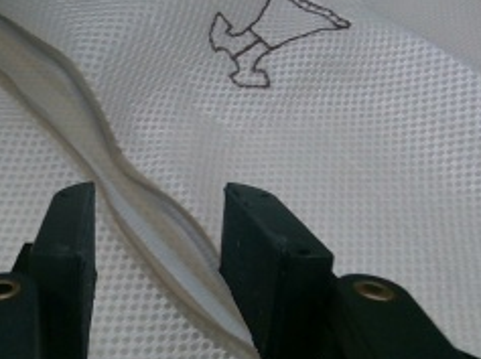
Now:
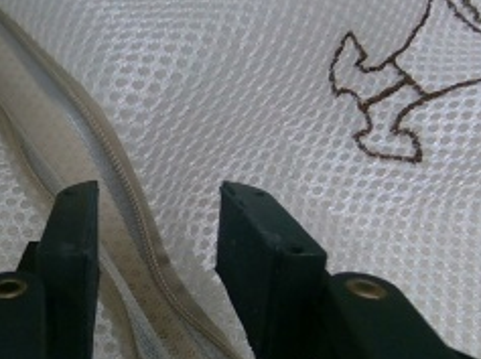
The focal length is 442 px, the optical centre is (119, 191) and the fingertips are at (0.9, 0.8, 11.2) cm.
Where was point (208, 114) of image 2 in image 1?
[136, 65]
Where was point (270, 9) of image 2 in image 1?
[167, 1]
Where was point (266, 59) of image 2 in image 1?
[167, 31]
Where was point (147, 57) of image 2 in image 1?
[96, 33]
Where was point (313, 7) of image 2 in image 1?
out of view
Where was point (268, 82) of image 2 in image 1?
[170, 44]
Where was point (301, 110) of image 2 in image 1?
[194, 61]
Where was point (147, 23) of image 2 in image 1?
[94, 14]
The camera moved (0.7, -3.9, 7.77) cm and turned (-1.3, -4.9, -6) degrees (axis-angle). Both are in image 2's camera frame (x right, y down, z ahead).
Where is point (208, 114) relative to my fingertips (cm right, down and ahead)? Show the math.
Same point in image 1: (136, 65)
Lens distortion: small
Without the rotation = (136, 65) rotated by (1.3, 4.9, 6) degrees = (188, 58)
Shift in y = 58 - 114 = -56 px
Pixels from centre = 58 - 191 = -133 px
Depth = (focal length · move down - pixels from centre · move ahead) / shift = (442 · (-3.9) - (-133) · 7.77) / (-56) = (-1723.8 - (-1033.41)) / (-56) = -690.39 / (-56) = 12.3 cm
Right of the camera = (x - centre x) · depth / focal length = (208 - 119) · 12.3 / 442 = 2.5 cm
Down from the camera = (y - centre y) · depth / focal length = (114 - 191) · 12.3 / 442 = -2.1 cm
Offset = (right, down, depth) - fingertips = (2.5, -2.1, 12.3) - (0.9, 0.8, 11.2) = (1.6, -2.9, 1.1) cm
Between the fingers? no
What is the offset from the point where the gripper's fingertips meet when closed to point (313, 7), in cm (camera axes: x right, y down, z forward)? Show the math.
Same point in image 1: out of view, so can't triangulate
Estimated depth ≈ 14.2 cm
Right of the camera = (x - centre x) · depth / focal length = (313 - 119) · 14.2 / 442 = 6.2 cm
Down from the camera = (y - centre y) · depth / focal length = (7 - 191) · 14.2 / 442 = -5.9 cm
Offset = (right, down, depth) - fingertips = (6.2, -5.9, 14.2) - (0.9, 0.8, 11.2) = (5.3, -6.7, 3.0) cm
Between the fingers? no
